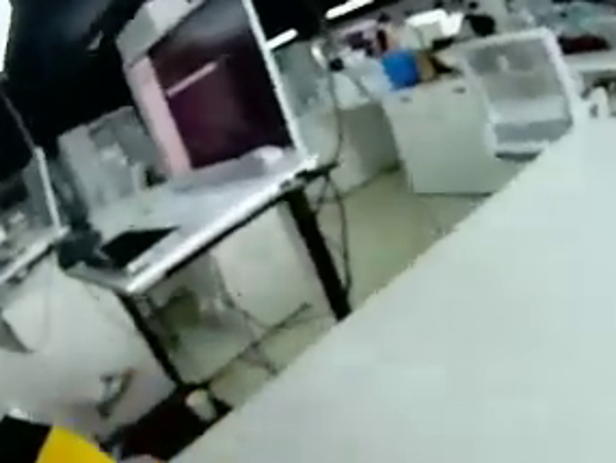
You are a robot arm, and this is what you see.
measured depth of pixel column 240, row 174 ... 56.3 centimetres
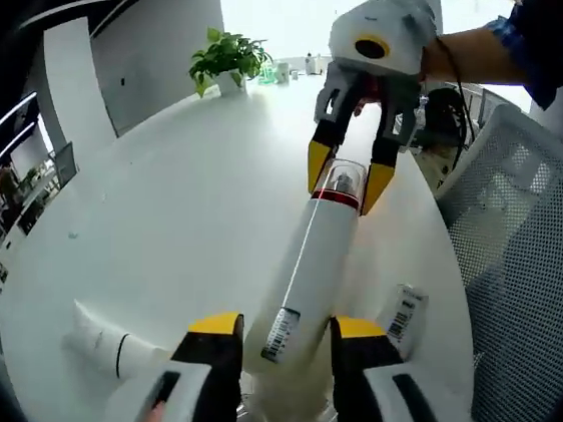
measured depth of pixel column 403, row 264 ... 16.0 centimetres
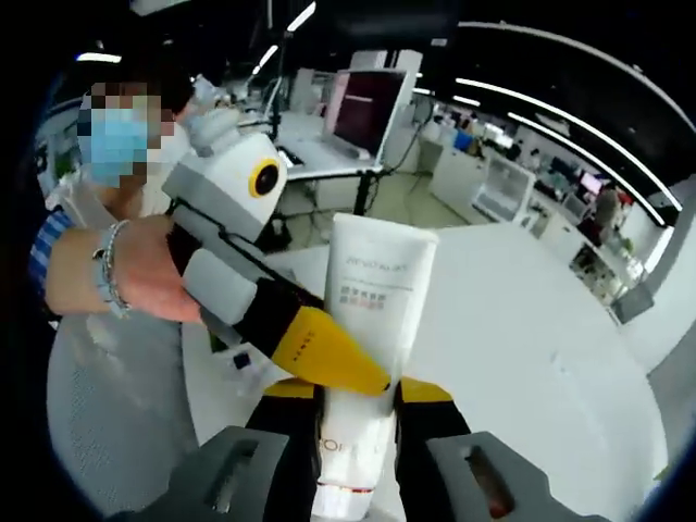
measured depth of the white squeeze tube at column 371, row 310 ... 9.2 centimetres
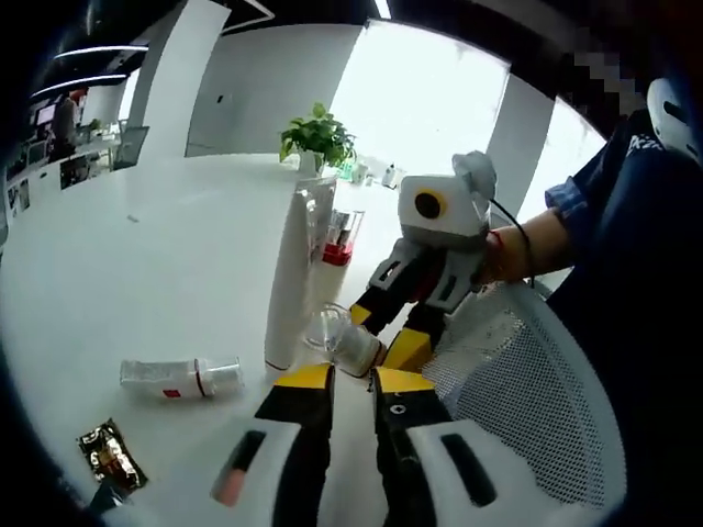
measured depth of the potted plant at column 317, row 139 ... 98.1 centimetres
